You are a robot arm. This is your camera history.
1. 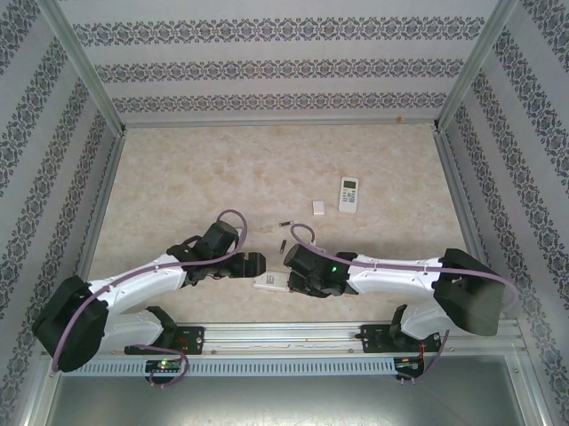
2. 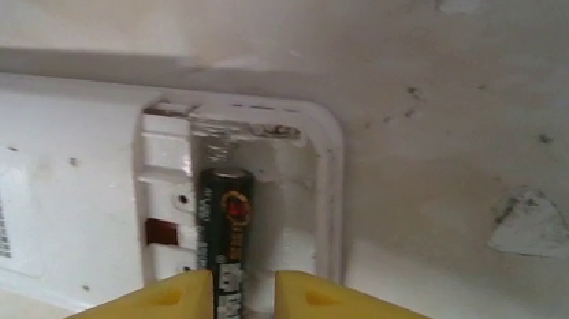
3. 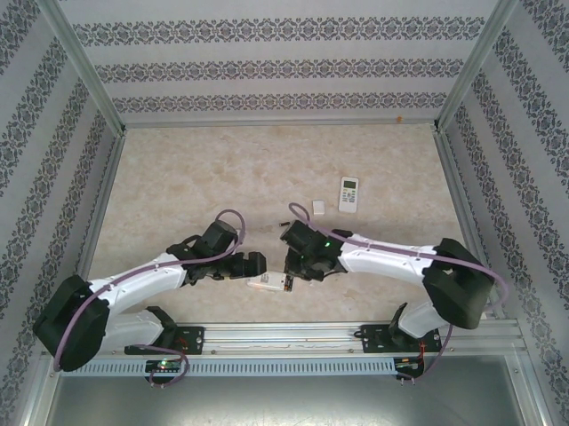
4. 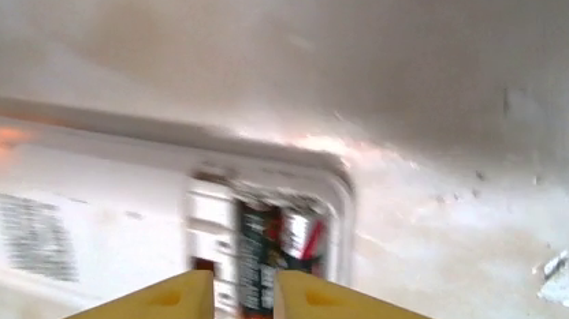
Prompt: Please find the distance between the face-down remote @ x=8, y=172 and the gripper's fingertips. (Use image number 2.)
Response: 58 millimetres

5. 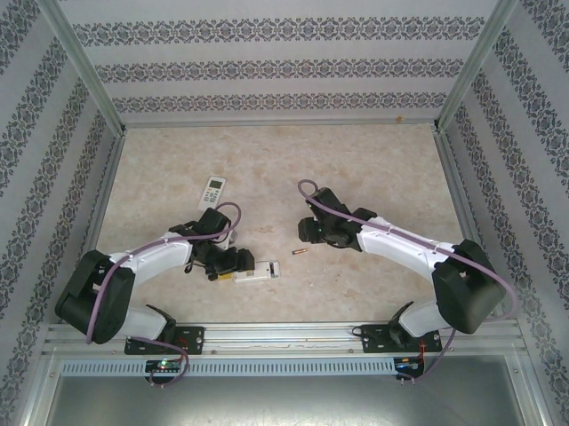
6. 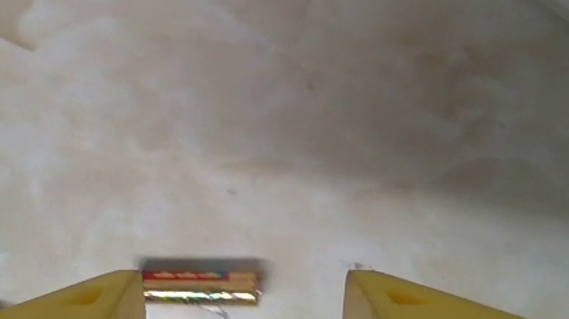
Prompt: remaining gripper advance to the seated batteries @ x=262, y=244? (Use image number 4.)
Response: 27 millimetres

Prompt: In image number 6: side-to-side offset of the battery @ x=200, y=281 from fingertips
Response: Left: 13 millimetres

